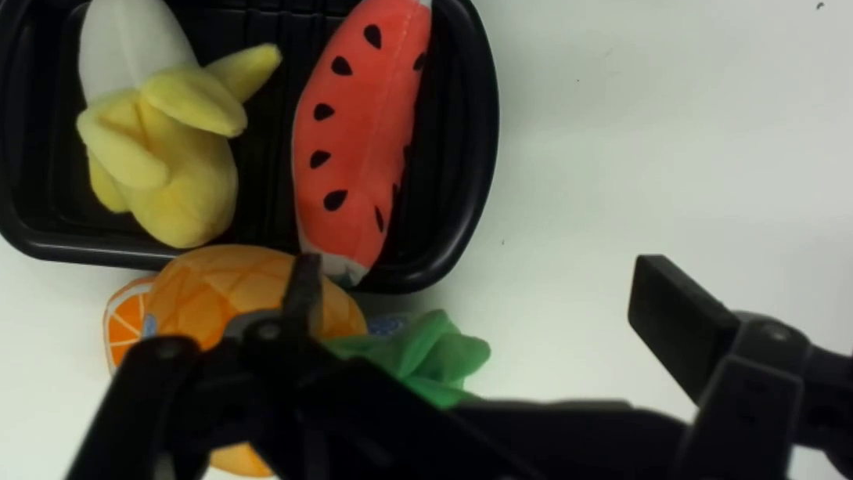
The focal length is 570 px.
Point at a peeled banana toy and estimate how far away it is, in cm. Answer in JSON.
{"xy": [163, 113], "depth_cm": 25.5}
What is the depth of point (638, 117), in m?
0.293
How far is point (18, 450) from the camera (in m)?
0.310
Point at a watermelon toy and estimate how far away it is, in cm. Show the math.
Location: (351, 136)
Edge pixels: (295, 114), (410, 139)
Size in pixels = √((410 - 295)² + (139 - 114)²) = 118 px
True size ≈ 5.3 cm
Distance = focal length · true size / size in pixels = 570 · 5.3 / 118 = 25.6 cm
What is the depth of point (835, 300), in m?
0.285
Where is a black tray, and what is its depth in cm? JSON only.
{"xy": [244, 5], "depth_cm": 29.8}
